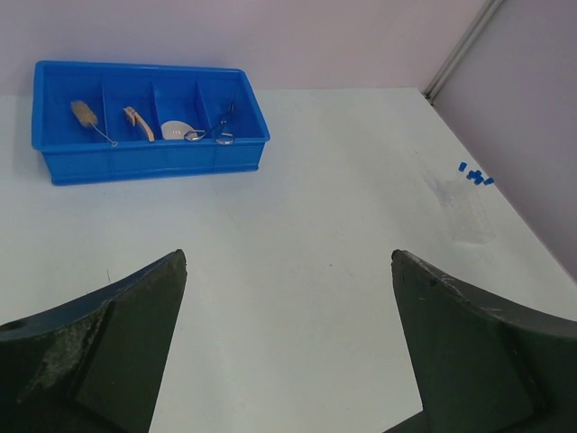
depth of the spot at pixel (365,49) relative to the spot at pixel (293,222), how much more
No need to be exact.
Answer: 200 mm, approximately.
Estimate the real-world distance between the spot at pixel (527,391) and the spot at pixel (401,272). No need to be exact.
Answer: My estimate is 73 mm.
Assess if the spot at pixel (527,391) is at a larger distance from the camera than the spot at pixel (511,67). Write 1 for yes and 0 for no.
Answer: 0
